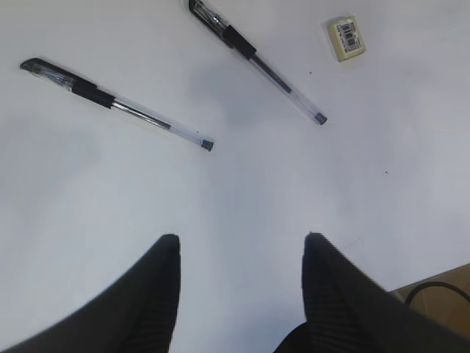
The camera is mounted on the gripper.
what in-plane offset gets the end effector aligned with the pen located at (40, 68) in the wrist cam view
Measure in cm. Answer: left by 14.6 cm and up by 4.3 cm
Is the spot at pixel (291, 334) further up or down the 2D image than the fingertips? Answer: down
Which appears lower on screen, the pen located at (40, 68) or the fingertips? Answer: the fingertips
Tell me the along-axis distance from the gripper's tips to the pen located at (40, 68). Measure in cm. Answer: 17.2 cm
